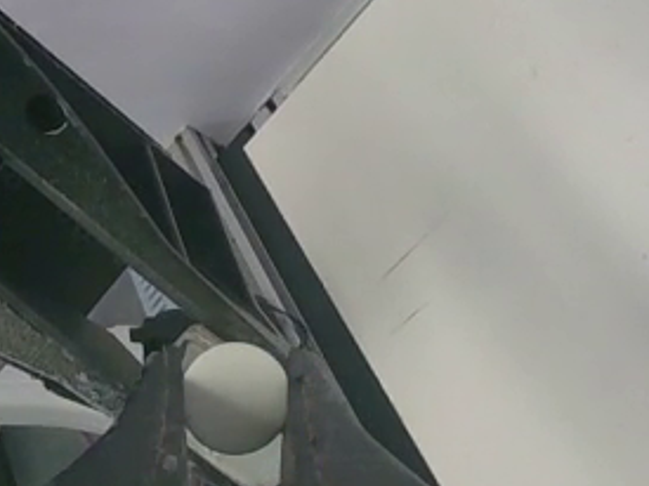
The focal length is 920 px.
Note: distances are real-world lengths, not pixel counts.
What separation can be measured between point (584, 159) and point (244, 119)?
39.2 centimetres

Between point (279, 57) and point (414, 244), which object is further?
point (279, 57)

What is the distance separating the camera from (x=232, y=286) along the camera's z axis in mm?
217

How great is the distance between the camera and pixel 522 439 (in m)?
0.569

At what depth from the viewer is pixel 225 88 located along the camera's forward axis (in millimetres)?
866

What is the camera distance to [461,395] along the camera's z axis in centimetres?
60.5

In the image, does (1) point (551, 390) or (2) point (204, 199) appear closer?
(2) point (204, 199)

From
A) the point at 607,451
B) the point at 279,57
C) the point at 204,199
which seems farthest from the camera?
the point at 279,57

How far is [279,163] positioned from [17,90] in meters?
0.594

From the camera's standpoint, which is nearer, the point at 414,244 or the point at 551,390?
the point at 551,390

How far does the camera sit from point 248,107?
35.18 inches

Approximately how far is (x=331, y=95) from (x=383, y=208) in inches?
5.06

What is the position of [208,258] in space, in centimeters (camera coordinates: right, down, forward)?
(-2.8, 0.4, 22.2)

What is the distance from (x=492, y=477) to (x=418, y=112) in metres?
0.277

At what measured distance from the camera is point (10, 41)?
0.633ft

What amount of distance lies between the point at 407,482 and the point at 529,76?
58.6 cm

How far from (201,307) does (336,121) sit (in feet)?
1.883

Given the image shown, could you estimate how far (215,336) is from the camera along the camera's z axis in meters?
0.196

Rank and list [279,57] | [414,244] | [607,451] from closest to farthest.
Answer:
1. [607,451]
2. [414,244]
3. [279,57]

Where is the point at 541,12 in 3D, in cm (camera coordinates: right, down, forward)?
(15.0, -16.0, 65.7)

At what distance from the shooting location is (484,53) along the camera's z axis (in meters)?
0.679

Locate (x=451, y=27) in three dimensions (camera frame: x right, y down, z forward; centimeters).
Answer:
(9.5, -16.3, 70.8)

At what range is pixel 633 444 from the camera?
1.729 ft
